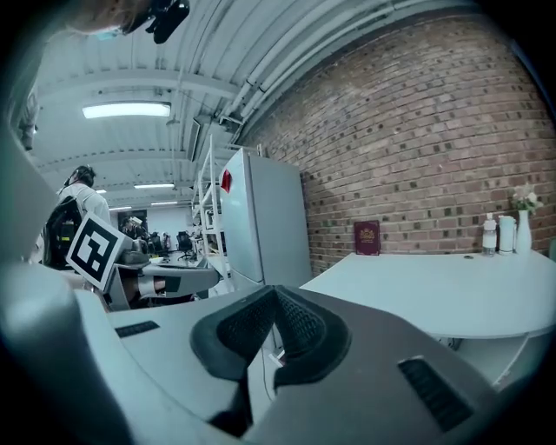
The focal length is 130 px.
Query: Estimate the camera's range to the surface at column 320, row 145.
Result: 98.3 centimeters.
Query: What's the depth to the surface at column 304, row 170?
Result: 113.9 centimeters.
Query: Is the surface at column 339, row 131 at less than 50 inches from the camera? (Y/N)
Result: Y.
